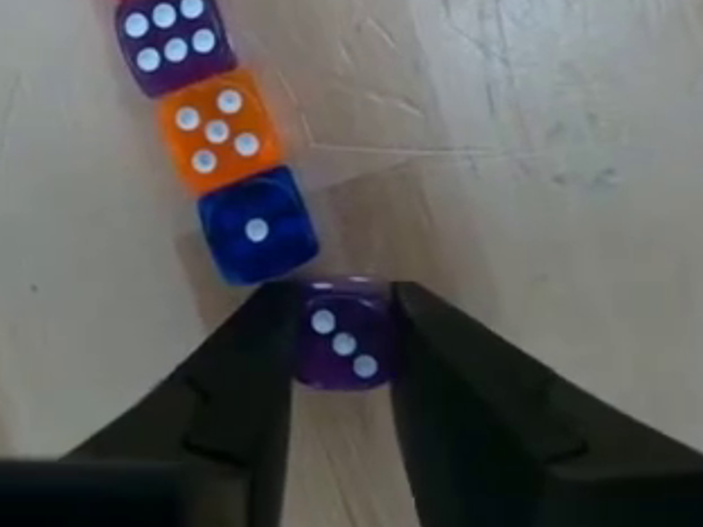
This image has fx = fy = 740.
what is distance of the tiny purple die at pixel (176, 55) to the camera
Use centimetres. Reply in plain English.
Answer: Measured from the camera, the tiny purple die at pixel (176, 55) is 9.6 centimetres away.
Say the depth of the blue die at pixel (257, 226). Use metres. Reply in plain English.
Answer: Along the camera's viewing axis, the blue die at pixel (257, 226) is 0.098 metres out.
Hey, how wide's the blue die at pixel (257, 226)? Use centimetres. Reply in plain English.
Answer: A grasp on the blue die at pixel (257, 226) requires a jaw opening of about 1.4 centimetres.
